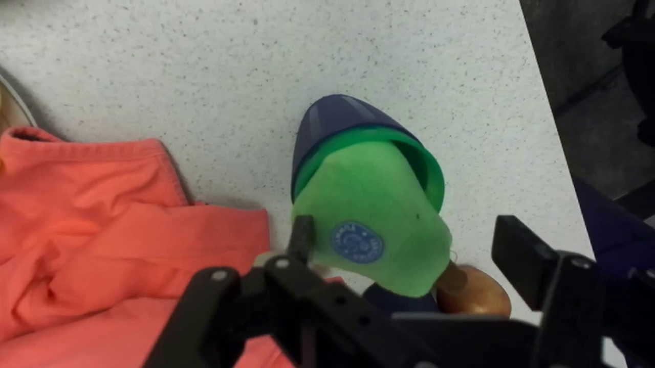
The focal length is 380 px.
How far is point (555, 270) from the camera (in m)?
0.11
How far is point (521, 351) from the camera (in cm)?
8.4
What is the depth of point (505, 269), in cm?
15.2
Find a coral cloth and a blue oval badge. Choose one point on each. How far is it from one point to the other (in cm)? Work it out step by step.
Coral cloth: at (108, 240), depth ≈ 22.4 cm
Blue oval badge: at (358, 244), depth ≈ 16.1 cm
Gap in the image plane ≈ 14.5 cm
Depth gap = 22.4 − 16.1 = 6.3 cm
Straight-line distance = √(gap in the image plane² + depth gap²) = √(14.5² + 6.3²) = 15.8 cm
